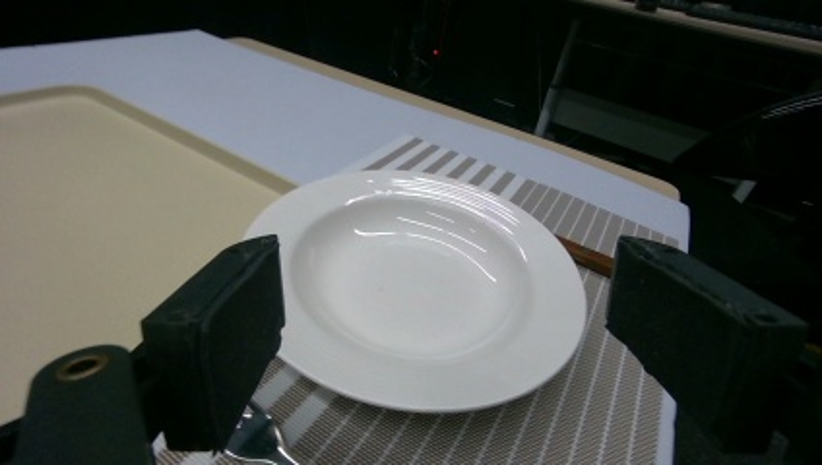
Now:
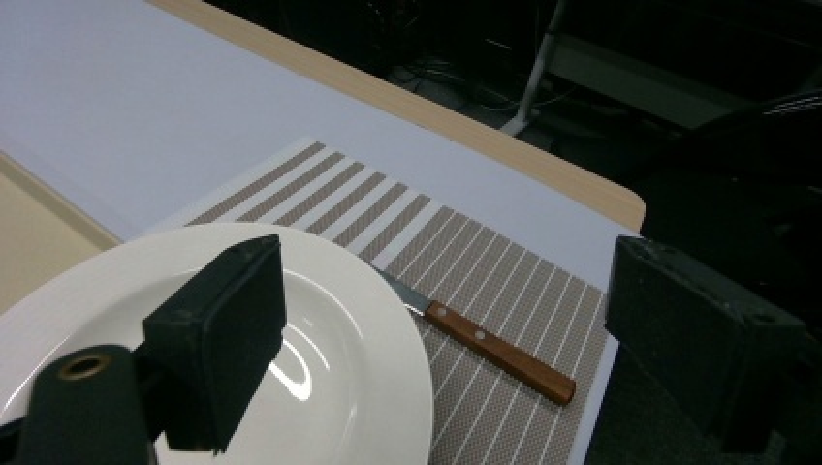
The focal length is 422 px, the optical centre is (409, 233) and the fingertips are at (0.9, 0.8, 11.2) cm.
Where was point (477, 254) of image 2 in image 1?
[563, 208]
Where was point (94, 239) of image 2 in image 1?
[276, 185]
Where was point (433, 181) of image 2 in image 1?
[513, 164]
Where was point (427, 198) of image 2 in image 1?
[513, 174]
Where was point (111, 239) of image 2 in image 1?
[292, 183]
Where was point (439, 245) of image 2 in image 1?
[532, 202]
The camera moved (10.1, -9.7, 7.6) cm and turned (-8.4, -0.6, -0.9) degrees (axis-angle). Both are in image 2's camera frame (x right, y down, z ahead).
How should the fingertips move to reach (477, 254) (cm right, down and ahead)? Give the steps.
In image 1: (563, 208)
Lens distortion: small
Corrected for the turn = (563, 208) rotated by (8.4, 0.6, 0.9) degrees = (572, 147)
Parallax in y = 147 - 254 = -107 px
Pixels from centre = 147 - 233 = -86 px
Depth = (focal length * move down - pixels from centre * move ahead) / parallax = (422 * (-9.7) - (-86) * 7.6) / (-107) = (-4093.4 - (-653.6)) / (-107) = -3439.8 / (-107) = 32.1 cm
Right of the camera = (x - centre x) * depth / focal length = (477 - 409) * 32.1 / 422 = 5.2 cm
Down from the camera = (y - centre y) * depth / focal length = (254 - 233) * 32.1 / 422 = 1.6 cm
Offset = (right, down, depth) - fingertips = (5.2, 1.6, 32.1) - (0.9, 0.8, 11.2) = (4.3, 0.8, 20.9) cm
Between the fingers? no
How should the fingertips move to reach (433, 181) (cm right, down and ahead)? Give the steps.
In image 1: (513, 164)
Lens distortion: small
Corrected for the turn = (513, 164) rotated by (8.4, 0.6, 0.9) degrees = (523, 100)
Parallax in x = 523 - 433 = 90 px
Pixels from centre = 523 - 409 = 114 px
Depth = (focal length * move right - pixels from centre * move ahead) / parallax = (422 * 10.1 - 114 * 7.6) / 90 = (4262.2 - 866.4) / 90 = 3395.8 / 90 = 37.7 cm
Right of the camera = (x - centre x) * depth / focal length = (433 - 409) * 37.7 / 422 = 2.1 cm
Down from the camera = (y - centre y) * depth / focal length = (181 - 233) * 37.7 / 422 = -4.6 cm
Offset = (right, down, depth) - fingertips = (2.1, -4.6, 37.7) - (0.9, 0.8, 11.2) = (1.2, -5.4, 26.5) cm
Between the fingers? no
